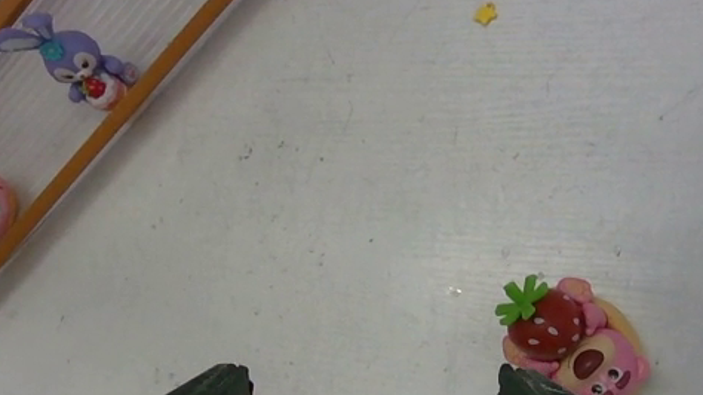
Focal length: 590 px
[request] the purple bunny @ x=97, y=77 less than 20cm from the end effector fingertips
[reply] Nope.
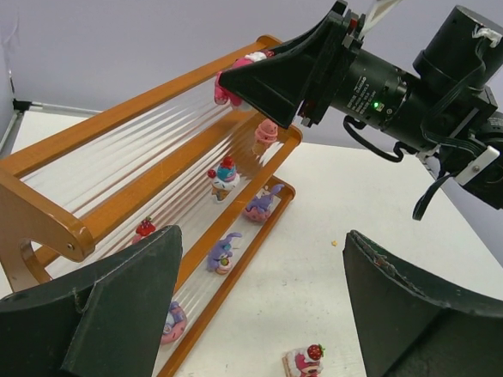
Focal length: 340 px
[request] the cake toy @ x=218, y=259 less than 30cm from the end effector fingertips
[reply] Nope.
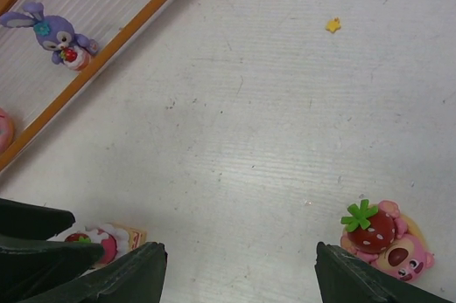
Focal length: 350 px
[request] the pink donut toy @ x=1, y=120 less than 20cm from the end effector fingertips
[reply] Nope.
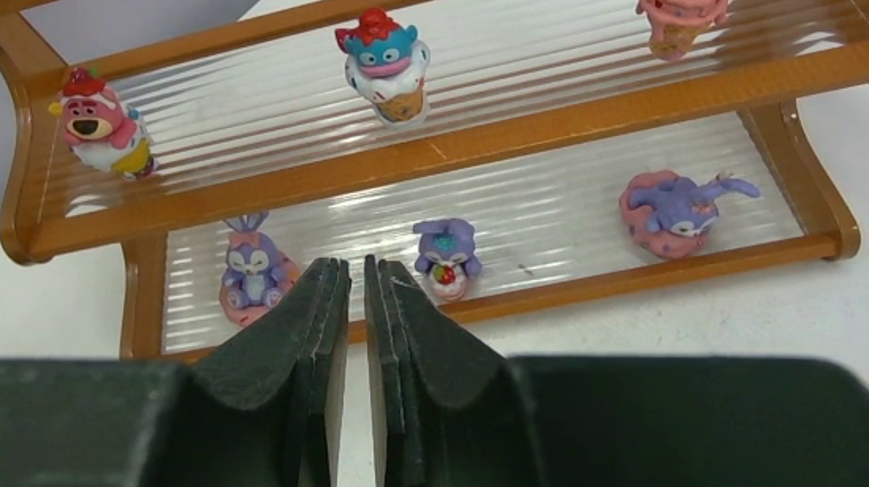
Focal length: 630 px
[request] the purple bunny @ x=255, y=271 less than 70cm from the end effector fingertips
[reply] Yep.
